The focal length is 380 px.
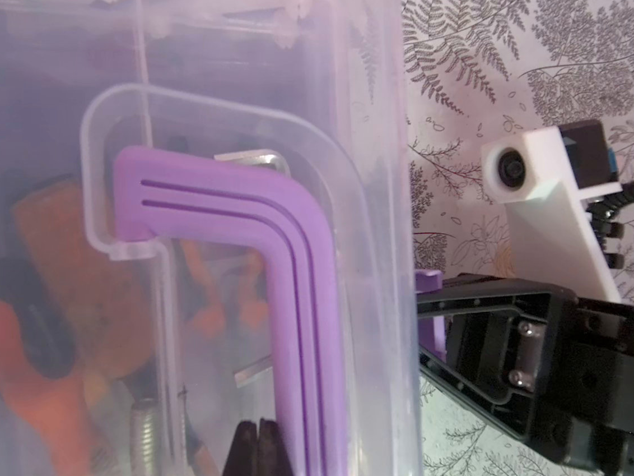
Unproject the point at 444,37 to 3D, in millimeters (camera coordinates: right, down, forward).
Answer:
(83, -127, 267)

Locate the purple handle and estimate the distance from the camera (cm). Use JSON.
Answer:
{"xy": [295, 280], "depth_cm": 9.7}

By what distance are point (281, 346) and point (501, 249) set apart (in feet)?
0.782

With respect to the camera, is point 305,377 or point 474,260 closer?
point 305,377

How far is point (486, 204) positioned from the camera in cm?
28.4

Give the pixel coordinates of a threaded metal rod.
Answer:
(143,449)

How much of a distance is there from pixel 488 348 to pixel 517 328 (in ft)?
0.052

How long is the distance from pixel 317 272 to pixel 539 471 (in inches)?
12.01

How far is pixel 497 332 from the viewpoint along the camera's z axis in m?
0.195

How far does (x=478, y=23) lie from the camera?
0.278 m

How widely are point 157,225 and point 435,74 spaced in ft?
0.768

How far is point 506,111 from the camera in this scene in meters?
0.290

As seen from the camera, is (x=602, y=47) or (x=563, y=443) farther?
(x=602, y=47)

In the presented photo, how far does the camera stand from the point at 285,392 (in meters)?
0.095

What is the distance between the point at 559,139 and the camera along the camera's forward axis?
0.202m

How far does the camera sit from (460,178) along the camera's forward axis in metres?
0.274

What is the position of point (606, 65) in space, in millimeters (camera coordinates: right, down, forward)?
(220, -126, 329)

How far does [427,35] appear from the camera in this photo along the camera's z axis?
0.856 feet

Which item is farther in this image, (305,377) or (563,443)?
(563,443)
